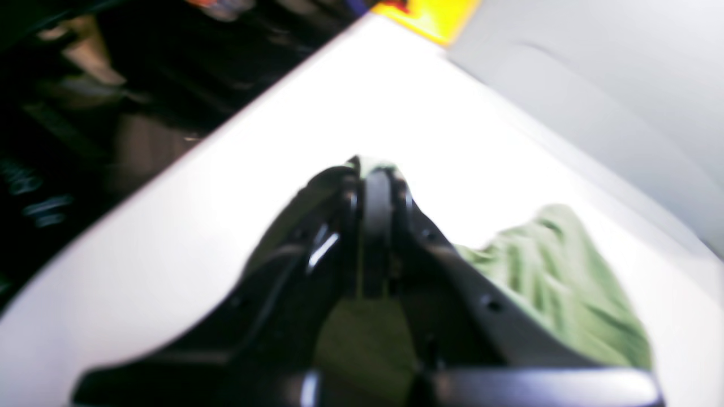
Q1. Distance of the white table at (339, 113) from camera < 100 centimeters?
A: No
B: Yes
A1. B

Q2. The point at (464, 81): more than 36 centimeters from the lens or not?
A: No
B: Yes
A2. B

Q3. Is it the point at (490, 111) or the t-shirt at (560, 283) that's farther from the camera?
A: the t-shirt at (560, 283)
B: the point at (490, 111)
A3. B

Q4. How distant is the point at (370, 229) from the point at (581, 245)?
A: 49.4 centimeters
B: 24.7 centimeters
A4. A

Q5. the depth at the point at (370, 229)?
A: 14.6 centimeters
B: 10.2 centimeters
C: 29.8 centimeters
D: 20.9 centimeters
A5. B

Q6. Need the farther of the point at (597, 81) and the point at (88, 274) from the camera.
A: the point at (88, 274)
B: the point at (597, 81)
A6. B

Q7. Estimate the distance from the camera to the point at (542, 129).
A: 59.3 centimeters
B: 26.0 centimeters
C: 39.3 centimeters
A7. A

